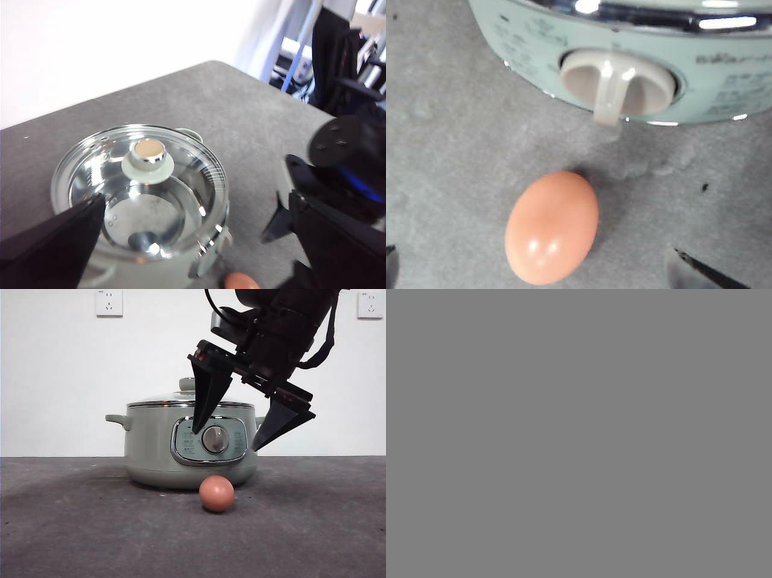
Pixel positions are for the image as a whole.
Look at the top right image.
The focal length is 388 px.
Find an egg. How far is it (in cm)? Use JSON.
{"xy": [552, 228], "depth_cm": 18.1}
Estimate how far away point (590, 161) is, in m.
0.216
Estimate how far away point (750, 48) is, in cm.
10.0
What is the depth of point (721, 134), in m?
0.203
